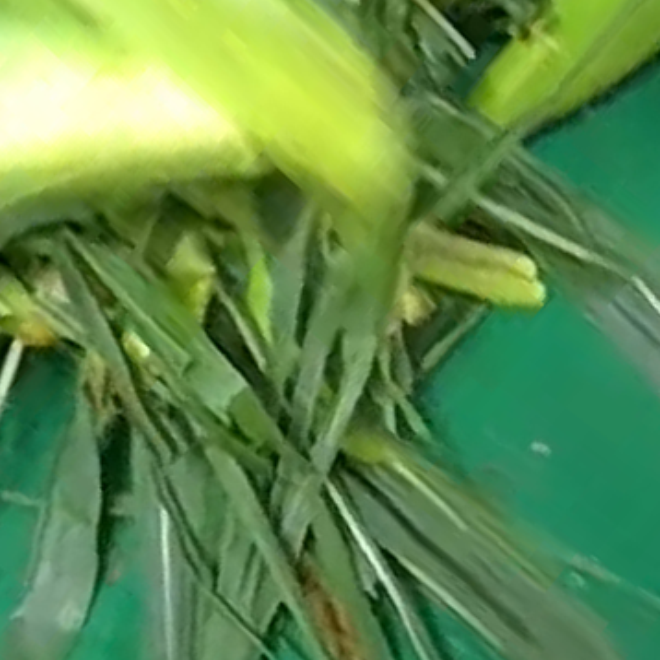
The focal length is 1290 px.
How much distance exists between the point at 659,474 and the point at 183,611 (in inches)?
8.28

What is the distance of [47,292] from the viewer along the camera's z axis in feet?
1.638

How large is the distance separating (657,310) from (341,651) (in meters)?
0.209

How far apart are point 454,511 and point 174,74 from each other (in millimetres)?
230

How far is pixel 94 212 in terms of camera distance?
506 millimetres

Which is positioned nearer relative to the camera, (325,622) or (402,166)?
(402,166)

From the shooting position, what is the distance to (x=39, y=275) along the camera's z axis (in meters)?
0.505

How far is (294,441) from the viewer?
0.497m

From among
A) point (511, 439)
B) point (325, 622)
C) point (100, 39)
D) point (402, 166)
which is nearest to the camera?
point (100, 39)

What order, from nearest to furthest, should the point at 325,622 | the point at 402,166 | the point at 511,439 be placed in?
1. the point at 402,166
2. the point at 325,622
3. the point at 511,439

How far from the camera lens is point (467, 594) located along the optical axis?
1.710ft

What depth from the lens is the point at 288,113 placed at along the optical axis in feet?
1.365

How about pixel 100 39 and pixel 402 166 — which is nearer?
pixel 100 39

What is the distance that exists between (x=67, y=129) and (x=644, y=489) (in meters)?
0.290

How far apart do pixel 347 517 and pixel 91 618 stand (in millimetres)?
111

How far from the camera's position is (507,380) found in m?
0.569

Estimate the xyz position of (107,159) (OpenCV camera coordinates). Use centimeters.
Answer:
(-6.8, -5.2, 40.6)

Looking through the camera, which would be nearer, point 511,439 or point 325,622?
point 325,622

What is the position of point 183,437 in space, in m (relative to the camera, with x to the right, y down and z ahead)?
(-0.055, 0.041, 0.487)

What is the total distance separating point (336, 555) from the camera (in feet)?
1.659

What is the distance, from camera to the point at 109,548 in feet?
1.724

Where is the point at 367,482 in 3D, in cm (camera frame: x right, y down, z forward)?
(1.6, 6.4, 53.6)

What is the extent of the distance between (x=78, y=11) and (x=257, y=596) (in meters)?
0.221
